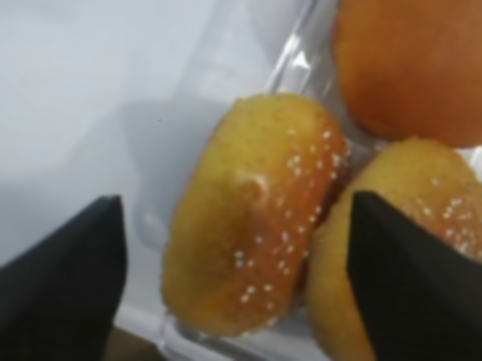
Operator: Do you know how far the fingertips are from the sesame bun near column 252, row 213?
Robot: ~3.1 centimeters
